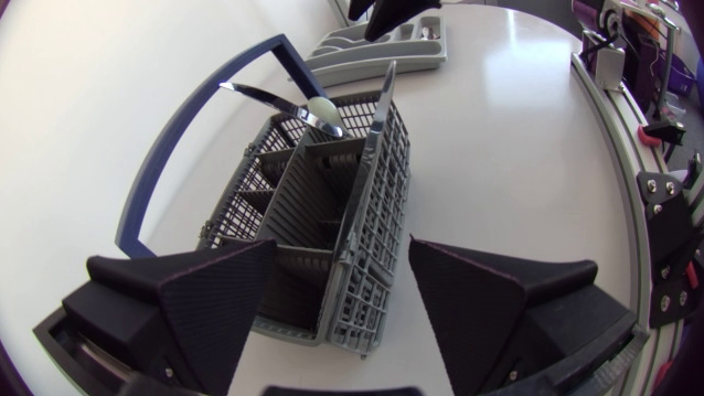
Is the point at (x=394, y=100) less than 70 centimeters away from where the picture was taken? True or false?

true

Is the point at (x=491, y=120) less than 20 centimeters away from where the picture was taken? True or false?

false

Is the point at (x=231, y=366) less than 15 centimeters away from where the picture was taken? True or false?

true

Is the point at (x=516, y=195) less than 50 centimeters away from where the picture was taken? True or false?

true

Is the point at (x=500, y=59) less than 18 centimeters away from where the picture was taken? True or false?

false

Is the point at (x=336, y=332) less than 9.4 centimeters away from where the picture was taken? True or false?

false

